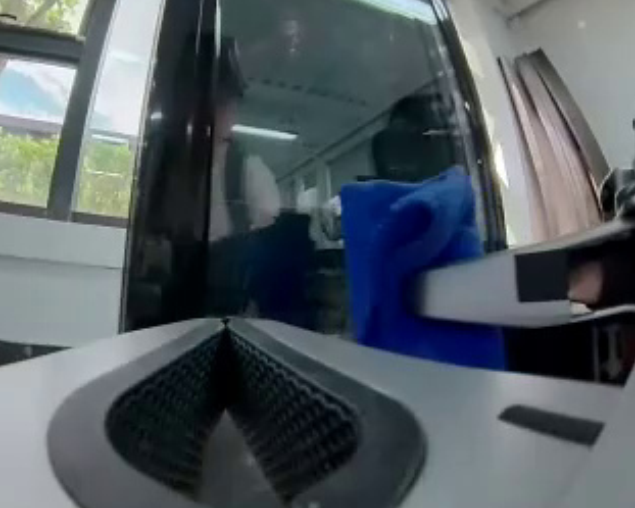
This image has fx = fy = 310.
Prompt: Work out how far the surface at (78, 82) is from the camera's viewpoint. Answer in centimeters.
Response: Roughly 73.0 cm

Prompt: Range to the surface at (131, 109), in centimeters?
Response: Roughly 87.0 cm

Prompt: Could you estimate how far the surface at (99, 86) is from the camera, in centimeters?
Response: Roughly 78.7 cm

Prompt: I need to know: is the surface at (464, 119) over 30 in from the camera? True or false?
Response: False

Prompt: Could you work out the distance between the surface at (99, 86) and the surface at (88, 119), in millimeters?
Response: Roughly 140 mm

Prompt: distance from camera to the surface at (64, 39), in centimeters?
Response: Roughly 68.5 cm

